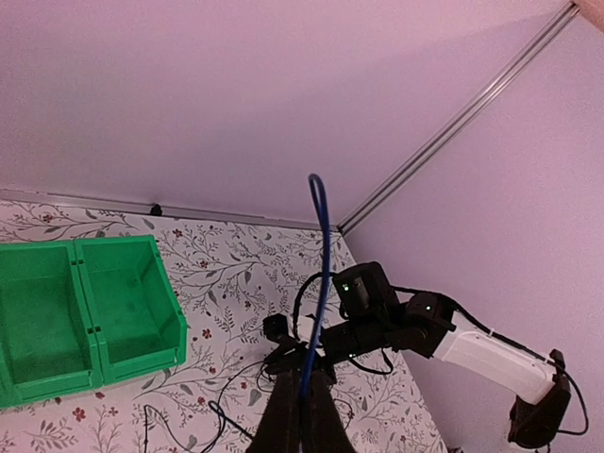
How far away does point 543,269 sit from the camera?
57.4 cm

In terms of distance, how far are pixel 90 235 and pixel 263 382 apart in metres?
0.367

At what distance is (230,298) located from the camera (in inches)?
21.57

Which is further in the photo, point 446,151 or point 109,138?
point 446,151

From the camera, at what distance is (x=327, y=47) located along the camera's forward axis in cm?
44.4

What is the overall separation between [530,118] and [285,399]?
827mm

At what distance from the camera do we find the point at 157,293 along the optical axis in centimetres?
41.2

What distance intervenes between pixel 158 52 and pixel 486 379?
0.925m

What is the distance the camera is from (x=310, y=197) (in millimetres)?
791

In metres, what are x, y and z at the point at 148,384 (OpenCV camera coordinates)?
(-0.203, 0.219, 0.364)

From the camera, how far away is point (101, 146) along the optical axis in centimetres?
42.4

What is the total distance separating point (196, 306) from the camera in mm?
494

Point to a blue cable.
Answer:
[325, 264]

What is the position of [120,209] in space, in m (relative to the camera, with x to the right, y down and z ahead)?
(-0.325, -0.022, 0.525)

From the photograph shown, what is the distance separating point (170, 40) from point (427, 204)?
70.3 centimetres

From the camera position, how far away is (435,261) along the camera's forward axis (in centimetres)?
77.1

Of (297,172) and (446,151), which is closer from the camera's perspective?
(297,172)

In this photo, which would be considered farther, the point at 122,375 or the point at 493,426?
the point at 493,426
